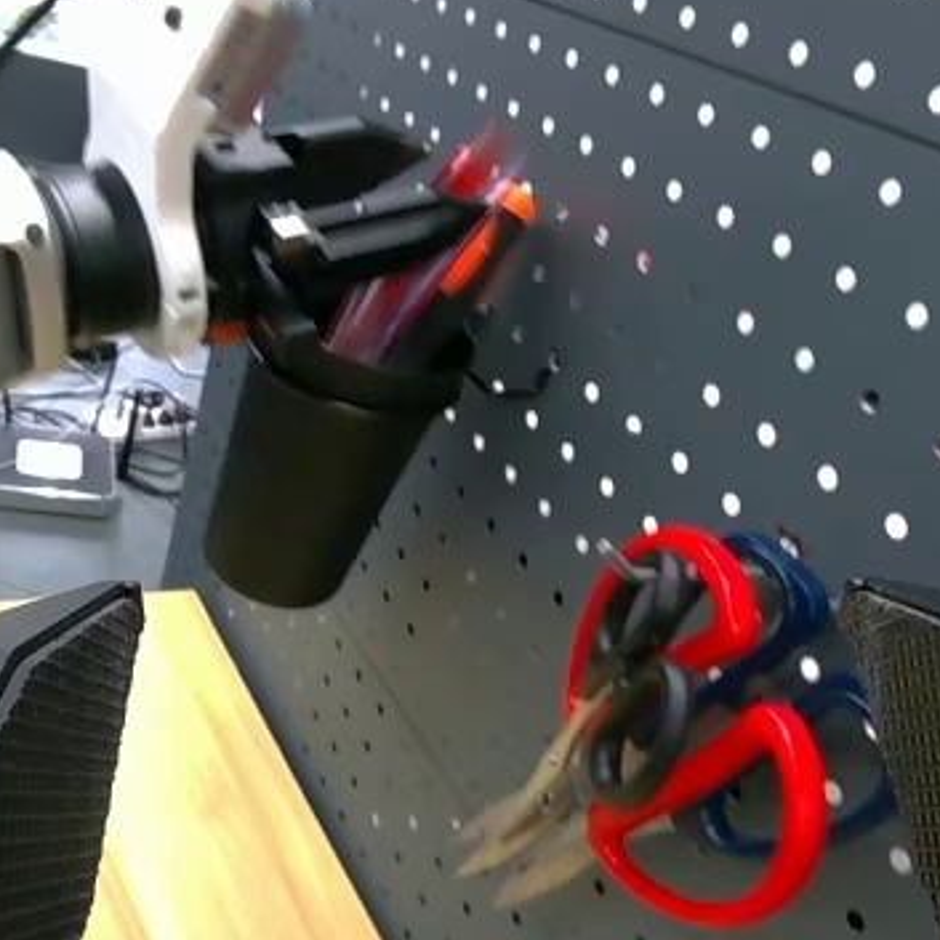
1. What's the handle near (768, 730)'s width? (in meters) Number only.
0.038
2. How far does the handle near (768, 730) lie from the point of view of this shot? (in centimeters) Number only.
22.6
